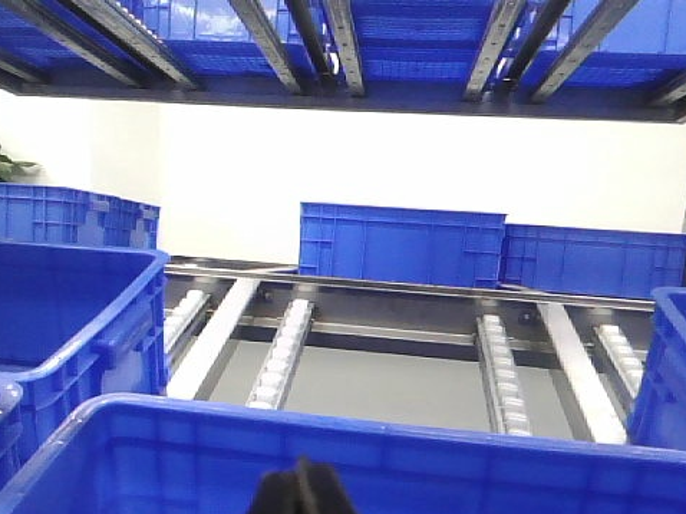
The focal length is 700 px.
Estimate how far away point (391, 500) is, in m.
0.486
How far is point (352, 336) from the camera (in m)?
1.105
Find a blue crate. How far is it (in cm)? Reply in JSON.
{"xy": [366, 243], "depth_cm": 142.9}
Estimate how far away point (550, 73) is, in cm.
155.4
